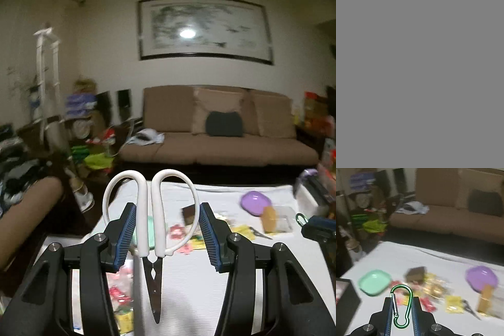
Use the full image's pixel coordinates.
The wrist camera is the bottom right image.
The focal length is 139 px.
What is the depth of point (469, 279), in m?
0.509
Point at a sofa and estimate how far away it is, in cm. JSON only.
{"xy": [472, 222], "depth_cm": 101.3}
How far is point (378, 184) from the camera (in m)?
1.781
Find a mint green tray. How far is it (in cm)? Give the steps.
Position in the image: (375, 282)
Endpoints: (362, 292), (387, 272)
Apparent size = sqrt((387 - 362)**2 + (292 - 272)**2) = 32 px
Actual size ~ 13.4 cm
Distance from the camera = focal length * actual size / apparent size = 139 * 13.4 / 32 = 58.2 cm
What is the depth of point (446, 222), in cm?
108.9
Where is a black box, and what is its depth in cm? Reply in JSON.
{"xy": [351, 292], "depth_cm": 44.7}
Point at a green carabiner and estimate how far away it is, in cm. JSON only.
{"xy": [402, 305], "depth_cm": 47.4}
